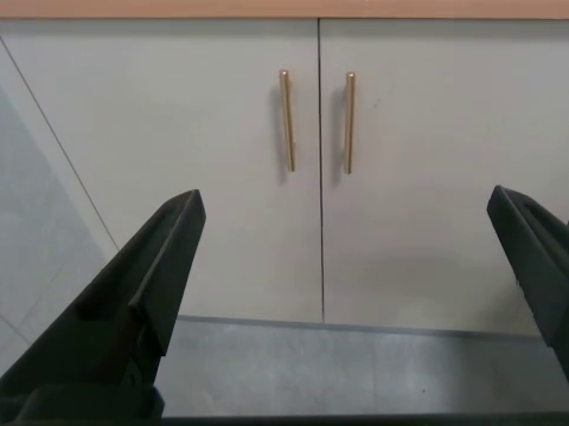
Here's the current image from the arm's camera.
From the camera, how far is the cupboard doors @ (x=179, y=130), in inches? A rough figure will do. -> 22 inches.
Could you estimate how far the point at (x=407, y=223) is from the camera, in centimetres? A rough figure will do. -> 62 centimetres.
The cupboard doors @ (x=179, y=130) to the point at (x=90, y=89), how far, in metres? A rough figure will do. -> 0.12 metres.
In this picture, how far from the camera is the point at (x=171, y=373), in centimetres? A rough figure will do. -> 91 centimetres.
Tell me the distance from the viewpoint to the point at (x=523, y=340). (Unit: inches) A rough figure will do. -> 35 inches.
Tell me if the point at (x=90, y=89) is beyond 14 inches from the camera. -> Yes.
